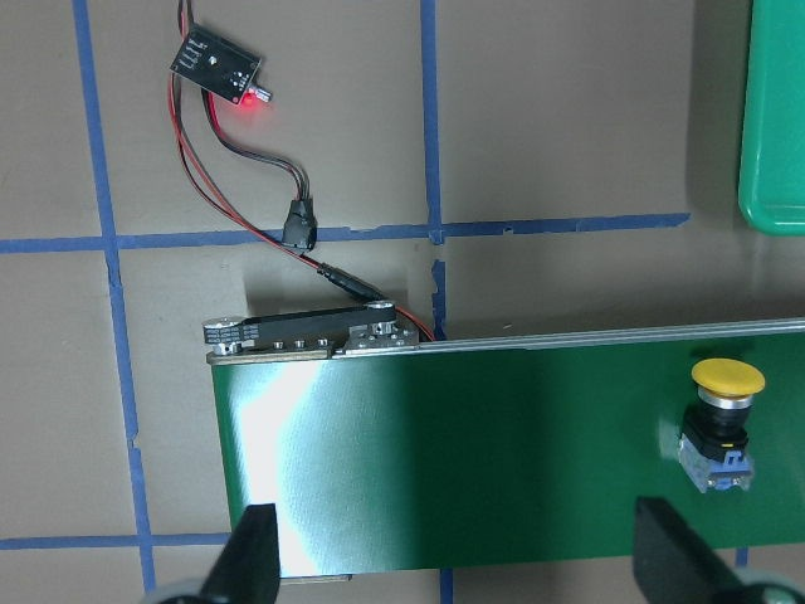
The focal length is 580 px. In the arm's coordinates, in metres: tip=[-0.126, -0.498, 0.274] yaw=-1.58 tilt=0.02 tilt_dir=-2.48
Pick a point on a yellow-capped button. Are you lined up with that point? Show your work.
Yellow-capped button: pixel (731, 378)
Where the gripper would land: (424, 353)
Gap right in the image ≈ 0.187 m
Gap up in the image ≈ -0.017 m
Image right, in the arm's axes = (cos(yaw), sin(yaw)) = (cos(-1.58), sin(-1.58)) = (-0.009, -1.000)
Image up, in the arm's axes = (-sin(yaw), cos(yaw)) = (1.000, -0.009)
Move = gap right × image right + gap up × image up = 0.187 × (-0.009, -1.000) + (-0.017) × (1.000, -0.009) = (-0.019, -0.187) m
Goal = tip + move = (-0.126, -0.498) + (-0.019, -0.187) = (-0.145, -0.685) m
Length of the move = √((-0.019)² + (-0.187)²) = 0.188 m
Lined up (within 0.02 m)? 0.188 ≥ 0.02, so no
